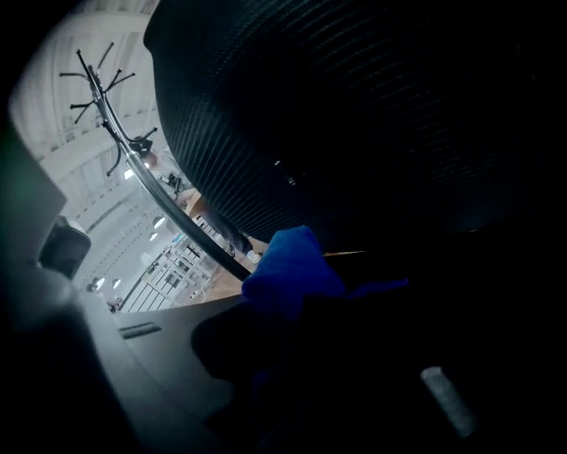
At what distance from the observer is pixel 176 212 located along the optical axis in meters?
0.345

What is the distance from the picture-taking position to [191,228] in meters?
0.369
